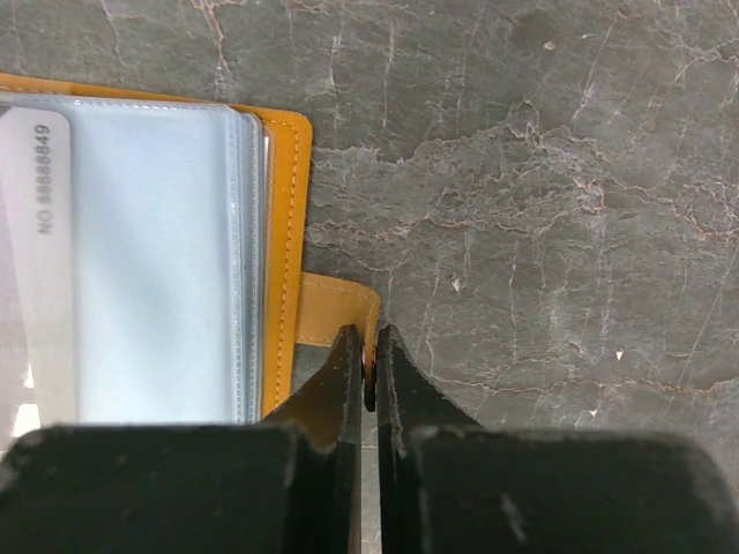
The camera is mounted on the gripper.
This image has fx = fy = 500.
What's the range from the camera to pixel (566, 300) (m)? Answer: around 0.17 m
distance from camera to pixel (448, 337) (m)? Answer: around 0.16 m
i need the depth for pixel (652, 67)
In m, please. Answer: around 0.15 m
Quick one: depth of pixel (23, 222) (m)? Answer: around 0.12 m
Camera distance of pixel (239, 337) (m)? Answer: around 0.14 m
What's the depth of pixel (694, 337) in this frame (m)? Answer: around 0.19 m
